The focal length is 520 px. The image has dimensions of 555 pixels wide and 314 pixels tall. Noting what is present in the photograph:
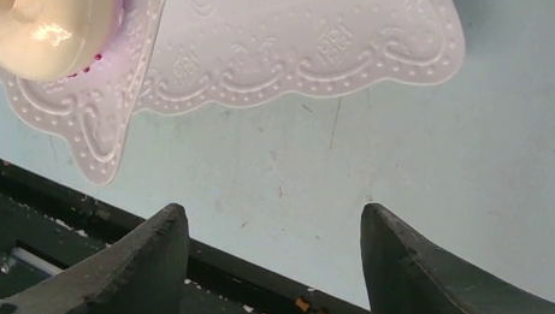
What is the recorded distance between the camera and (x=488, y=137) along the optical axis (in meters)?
0.262

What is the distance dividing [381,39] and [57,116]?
161mm

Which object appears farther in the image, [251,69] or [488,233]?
[251,69]

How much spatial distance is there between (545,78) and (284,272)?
0.195m

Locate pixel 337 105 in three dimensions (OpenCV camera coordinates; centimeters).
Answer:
(3.4, -3.0, 29.7)

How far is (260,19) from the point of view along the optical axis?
0.996 ft

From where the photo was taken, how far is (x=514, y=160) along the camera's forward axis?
0.258 metres

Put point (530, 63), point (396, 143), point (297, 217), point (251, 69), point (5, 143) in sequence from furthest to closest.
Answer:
point (5, 143), point (297, 217), point (251, 69), point (396, 143), point (530, 63)

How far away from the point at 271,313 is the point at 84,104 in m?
0.214

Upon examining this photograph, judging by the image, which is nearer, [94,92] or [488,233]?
[94,92]

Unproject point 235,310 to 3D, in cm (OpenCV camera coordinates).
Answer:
(-3.0, 11.0, 37.2)

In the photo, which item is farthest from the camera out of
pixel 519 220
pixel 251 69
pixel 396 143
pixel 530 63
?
pixel 251 69

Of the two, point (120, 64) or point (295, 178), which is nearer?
point (120, 64)

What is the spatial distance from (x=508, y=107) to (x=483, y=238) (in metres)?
0.071

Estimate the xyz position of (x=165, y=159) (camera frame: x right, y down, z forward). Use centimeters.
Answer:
(-8.0, 0.2, 37.3)

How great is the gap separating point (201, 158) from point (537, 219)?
0.208 m

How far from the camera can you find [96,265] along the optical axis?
97mm

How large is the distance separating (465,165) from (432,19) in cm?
7.7

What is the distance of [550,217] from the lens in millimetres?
257

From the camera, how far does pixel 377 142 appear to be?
0.291 meters

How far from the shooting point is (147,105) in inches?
13.65

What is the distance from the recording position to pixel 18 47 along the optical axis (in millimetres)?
171

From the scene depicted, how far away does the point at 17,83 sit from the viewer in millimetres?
211
